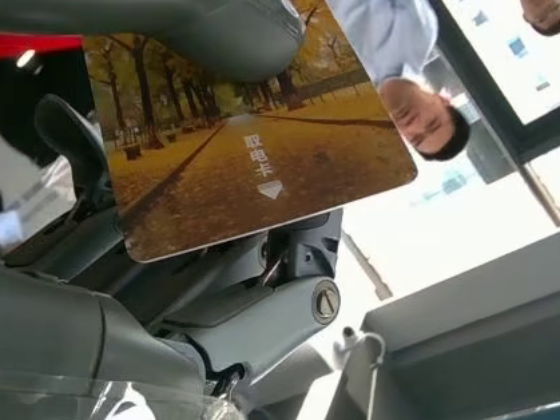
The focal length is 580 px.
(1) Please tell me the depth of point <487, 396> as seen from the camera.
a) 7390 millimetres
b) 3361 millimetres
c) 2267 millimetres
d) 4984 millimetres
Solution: b
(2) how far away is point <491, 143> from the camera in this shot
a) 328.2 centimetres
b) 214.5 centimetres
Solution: a
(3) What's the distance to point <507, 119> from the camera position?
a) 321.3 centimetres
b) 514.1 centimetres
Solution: a
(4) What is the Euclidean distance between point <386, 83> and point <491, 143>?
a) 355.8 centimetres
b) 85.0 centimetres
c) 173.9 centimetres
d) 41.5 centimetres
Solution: c
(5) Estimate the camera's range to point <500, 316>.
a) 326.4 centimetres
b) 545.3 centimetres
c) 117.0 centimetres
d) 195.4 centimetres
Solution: a
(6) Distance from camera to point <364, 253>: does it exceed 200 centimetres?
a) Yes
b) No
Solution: a
